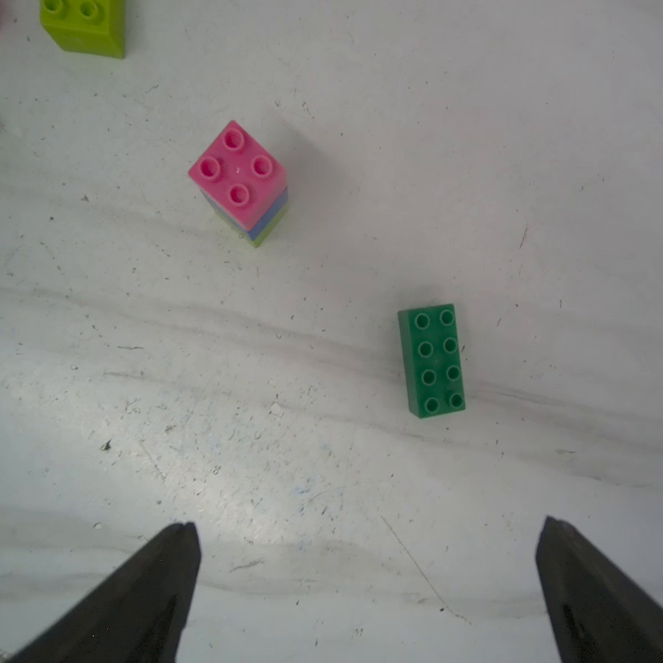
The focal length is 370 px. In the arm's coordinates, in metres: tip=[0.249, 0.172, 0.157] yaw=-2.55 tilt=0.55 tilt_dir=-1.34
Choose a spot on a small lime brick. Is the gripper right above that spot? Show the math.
Small lime brick: pixel (84, 24)
Where the gripper would land: (320, 429)
Offset right in the picture ≈ -0.127 m
Offset up in the picture ≈ 0.203 m
Picture right, in the arm's axes = (cos(yaw), sin(yaw)) = (cos(-2.55), sin(-2.55)) = (-0.830, -0.558)
Picture up, in the arm's axes = (-sin(yaw), cos(yaw)) = (0.558, -0.830)
Move = offset right · picture right + offset up · picture up = -0.127 · (-0.830, -0.558) + 0.203 · (0.558, -0.830) = (0.219, -0.098) m
New position = tip + move = (0.249, 0.172) + (0.219, -0.098) = (0.468, 0.074) m
Distance to move = √(0.219² + (-0.098)²) = 0.240 m
Lined up (within 0.02 m)? 0.240 ≥ 0.02, so no
